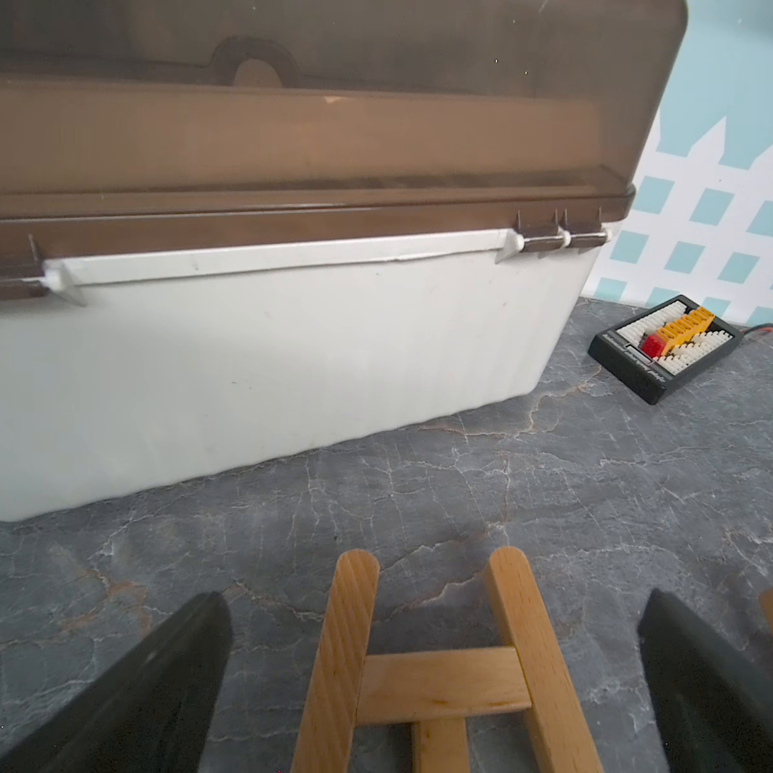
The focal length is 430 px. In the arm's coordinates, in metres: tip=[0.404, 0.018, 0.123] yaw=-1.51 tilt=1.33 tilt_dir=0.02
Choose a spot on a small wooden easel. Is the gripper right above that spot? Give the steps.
Small wooden easel: pixel (422, 688)
Where the gripper would land: (393, 723)
Error right in the picture ≈ 0.011 m
Error up in the picture ≈ 0.010 m
Picture right, in the arm's axes = (cos(yaw), sin(yaw)) = (cos(-1.51), sin(-1.51)) = (0.061, -0.998)
Picture up, in the arm's axes = (-sin(yaw), cos(yaw)) = (0.998, 0.061)
Move = error right * picture right + error up * picture up = 0.011 * (0.061, -0.998) + 0.010 * (0.998, 0.061) = (0.011, -0.010) m
Goal = tip + move = (0.404, 0.018) + (0.011, -0.010) = (0.415, 0.008) m
Distance to move = sqrt(0.011^2 + (-0.010)^2) = 0.015 m
Lined up (within 0.02 m)? 0.015 < 0.02, so yes
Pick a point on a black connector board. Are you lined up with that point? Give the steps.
Black connector board: pixel (641, 372)
Where the gripper would land: (393, 723)
Error right in the picture ≈ 0.178 m
Error up in the picture ≈ 0.211 m
Picture right, in the arm's axes = (cos(yaw), sin(yaw)) = (cos(-1.51), sin(-1.51)) = (0.061, -0.998)
Picture up, in the arm's axes = (-sin(yaw), cos(yaw)) = (0.998, 0.061)
Move = error right * picture right + error up * picture up = 0.178 * (0.061, -0.998) + 0.211 * (0.998, 0.061) = (0.221, -0.165) m
Goal = tip + move = (0.404, 0.018) + (0.221, -0.165) = (0.625, -0.147) m
Distance to move = sqrt(0.221^2 + (-0.165)^2) = 0.276 m
Lined up (within 0.02 m)? 0.276 >= 0.02, so no
